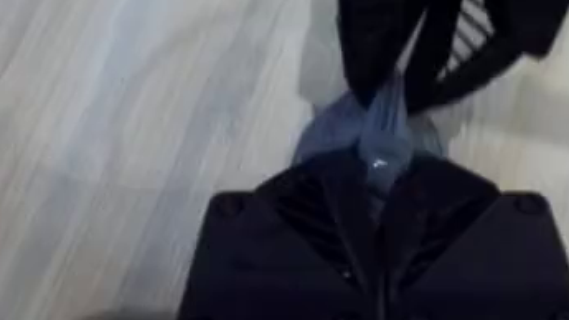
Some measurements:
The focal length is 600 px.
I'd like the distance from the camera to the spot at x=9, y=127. 30.0 cm
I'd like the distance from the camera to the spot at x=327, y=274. 12.7 cm
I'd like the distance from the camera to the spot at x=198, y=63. 31.0 cm
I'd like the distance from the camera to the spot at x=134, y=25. 31.2 cm
